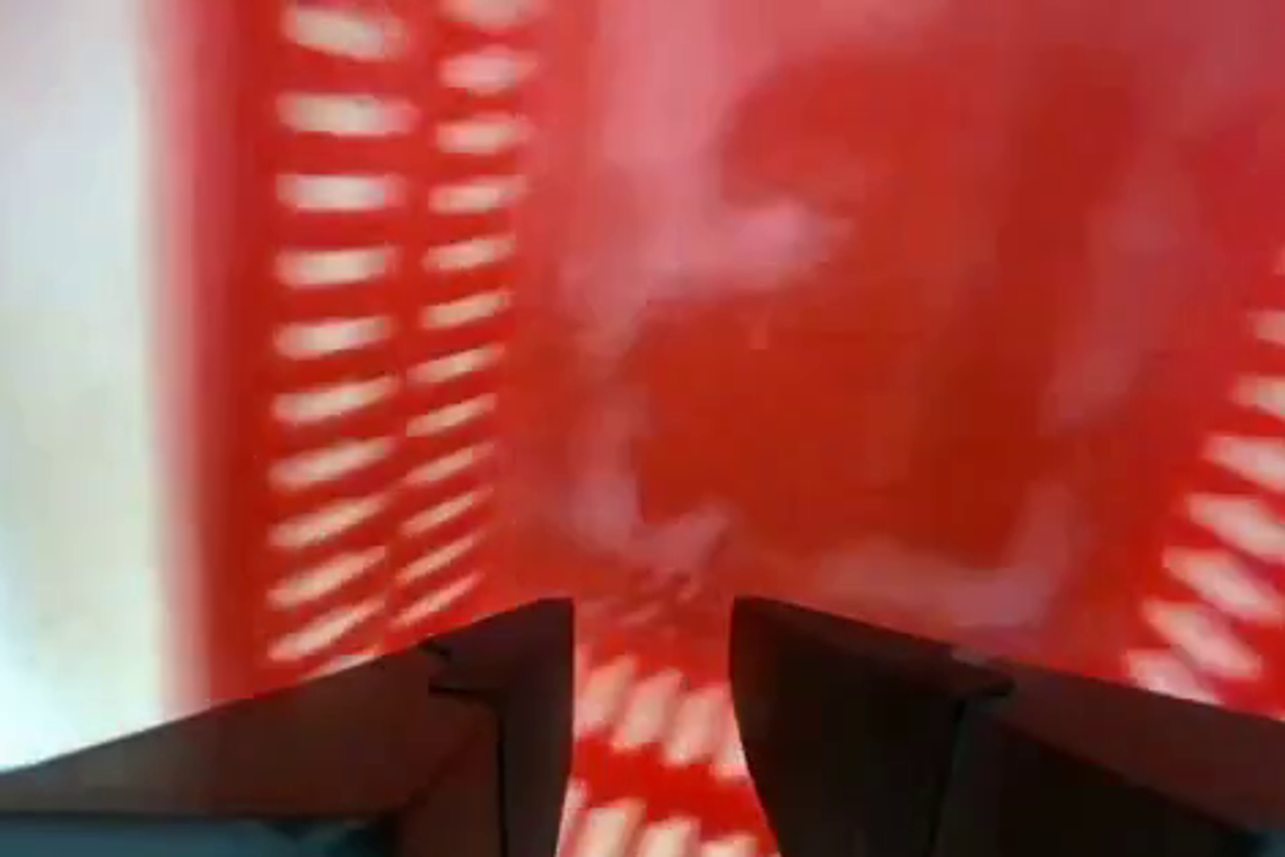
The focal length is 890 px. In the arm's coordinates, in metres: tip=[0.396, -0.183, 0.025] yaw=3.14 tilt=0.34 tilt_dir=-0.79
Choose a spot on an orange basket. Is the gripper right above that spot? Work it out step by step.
Orange basket: at (877, 309)
Spot straight below the gripper: (688, 584)
Error right in the image ~ 0.029 m
Error up in the image ~ 0.045 m
Image right, in the arm's axes = (cos(yaw), sin(yaw)) = (cos(3.14), sin(3.14)) = (-1.000, 0.002)
Image up, in the arm's axes = (-sin(yaw), cos(yaw)) = (-0.002, -1.000)
Move = error right * image right + error up * image up = 0.029 * (-1.000, 0.002) + 0.045 * (-0.002, -1.000) = (-0.029, -0.045) m
Goal = tip + move = (0.396, -0.183) + (-0.029, -0.045) = (0.367, -0.228) m
Distance to move = sqrt((-0.029)**2 + (-0.045)**2) = 0.054 m
Lined up (within 0.02 m)? 0.054 >= 0.02, so no
